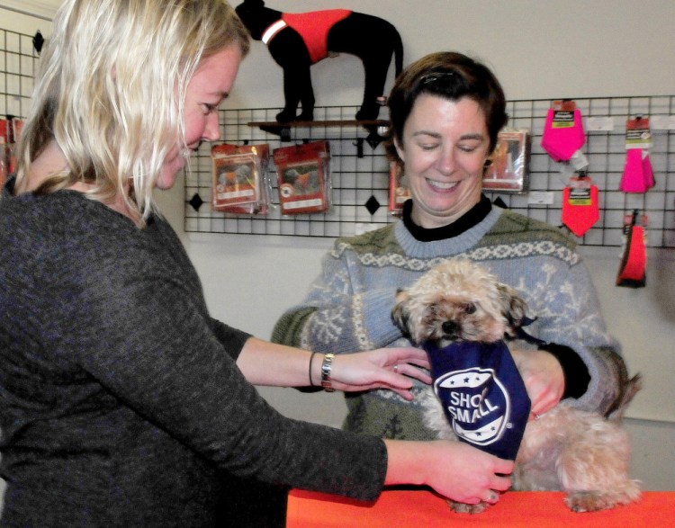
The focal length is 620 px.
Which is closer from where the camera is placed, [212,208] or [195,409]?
[195,409]

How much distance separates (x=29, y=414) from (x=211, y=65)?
0.66m

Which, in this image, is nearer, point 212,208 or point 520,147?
point 520,147

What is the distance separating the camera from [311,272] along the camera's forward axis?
3.80 metres

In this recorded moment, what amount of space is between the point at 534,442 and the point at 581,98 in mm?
2144

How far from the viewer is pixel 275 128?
3.57m

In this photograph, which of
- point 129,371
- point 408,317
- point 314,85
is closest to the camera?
point 129,371

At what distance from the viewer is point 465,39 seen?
3330 millimetres

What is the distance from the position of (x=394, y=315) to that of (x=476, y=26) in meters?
2.32

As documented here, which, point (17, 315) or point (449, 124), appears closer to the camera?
point (17, 315)

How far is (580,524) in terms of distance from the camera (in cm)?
115

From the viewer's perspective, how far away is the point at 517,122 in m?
3.26

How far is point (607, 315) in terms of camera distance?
3.19 m

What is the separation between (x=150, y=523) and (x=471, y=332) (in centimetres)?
84

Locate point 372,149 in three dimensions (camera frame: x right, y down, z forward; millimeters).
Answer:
(197, -649, 3543)

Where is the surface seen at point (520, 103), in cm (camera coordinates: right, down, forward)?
(96, -84, 325)

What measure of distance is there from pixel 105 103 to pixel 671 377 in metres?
3.07

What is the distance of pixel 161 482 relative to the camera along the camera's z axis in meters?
1.08

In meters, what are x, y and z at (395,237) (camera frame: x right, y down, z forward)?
(0.17, -0.08, 1.80)

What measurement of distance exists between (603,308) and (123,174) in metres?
2.82

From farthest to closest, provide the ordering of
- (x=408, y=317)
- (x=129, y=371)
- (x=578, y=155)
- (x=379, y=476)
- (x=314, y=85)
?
(x=314, y=85) → (x=578, y=155) → (x=408, y=317) → (x=379, y=476) → (x=129, y=371)

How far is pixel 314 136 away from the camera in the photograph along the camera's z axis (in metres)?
3.68

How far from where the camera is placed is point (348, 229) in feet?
11.9
